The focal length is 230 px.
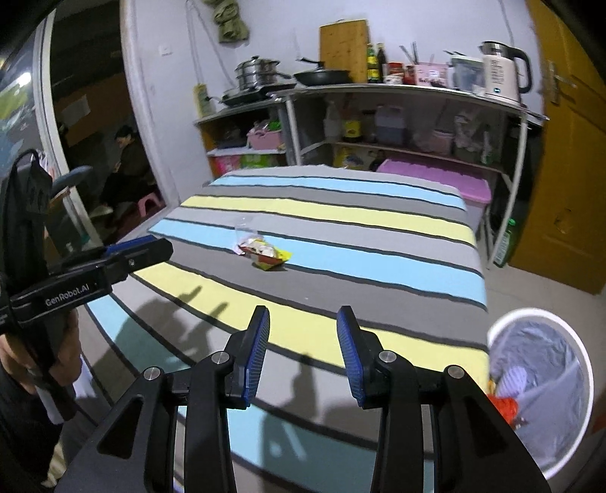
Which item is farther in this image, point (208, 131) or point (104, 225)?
point (104, 225)

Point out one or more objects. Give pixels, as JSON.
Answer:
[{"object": "pink box", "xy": [436, 178]}, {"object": "clear plastic cup", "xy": [245, 232]}, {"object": "white trash bin", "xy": [545, 391]}]

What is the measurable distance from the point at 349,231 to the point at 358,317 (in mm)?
140

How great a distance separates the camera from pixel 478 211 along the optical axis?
74.0cm

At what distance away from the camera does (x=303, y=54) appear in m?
1.060

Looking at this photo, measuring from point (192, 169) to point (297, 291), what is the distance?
146.7 centimetres

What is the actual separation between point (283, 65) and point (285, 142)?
0.720 metres

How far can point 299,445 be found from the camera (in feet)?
0.412

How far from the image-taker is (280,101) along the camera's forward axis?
89.5cm

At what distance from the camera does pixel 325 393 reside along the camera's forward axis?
15.6 centimetres

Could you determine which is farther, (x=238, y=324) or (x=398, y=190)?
(x=398, y=190)

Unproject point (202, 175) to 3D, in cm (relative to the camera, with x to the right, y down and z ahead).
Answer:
(-68.1, -54.7, 143.6)

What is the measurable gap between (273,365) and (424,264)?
195 mm

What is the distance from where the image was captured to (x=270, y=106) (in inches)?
37.67

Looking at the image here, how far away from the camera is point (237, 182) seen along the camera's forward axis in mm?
528

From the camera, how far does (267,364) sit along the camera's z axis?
183mm

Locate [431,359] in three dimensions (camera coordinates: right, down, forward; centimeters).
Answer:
(10.9, 8.8, 15.9)

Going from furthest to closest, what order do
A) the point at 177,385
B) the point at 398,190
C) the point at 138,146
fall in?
the point at 138,146 → the point at 398,190 → the point at 177,385
